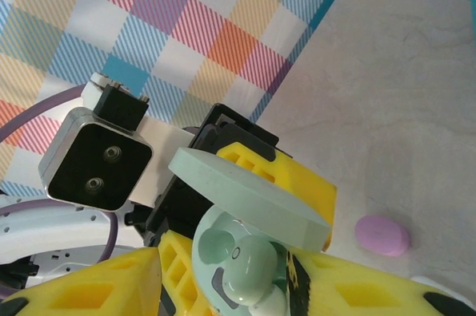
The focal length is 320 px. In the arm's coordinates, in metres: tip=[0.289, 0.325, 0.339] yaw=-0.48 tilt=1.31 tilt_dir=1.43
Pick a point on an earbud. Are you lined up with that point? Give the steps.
Earbud: pixel (256, 270)
Where the gripper would land if lowered straight down: (245, 269)
Error right in the picture ≈ 0.002 m
Error up in the picture ≈ 0.000 m
Picture right, in the arm's axes = (cos(yaw), sin(yaw)) = (cos(-0.48), sin(-0.48)) = (0.887, -0.462)
Picture up, in the arm's axes = (-sin(yaw), cos(yaw)) = (0.462, 0.887)
Move = error right · picture right + error up · picture up = 0.002 · (0.887, -0.462) + 0.000 · (0.462, 0.887) = (0.002, -0.001) m
Goal = tip + move = (0.289, 0.325) + (0.002, -0.001) = (0.291, 0.324) m
Distance to move = √(0.002² + (-0.001)²) = 0.002 m
Lined up (within 0.02 m)? 0.002 < 0.02, so yes
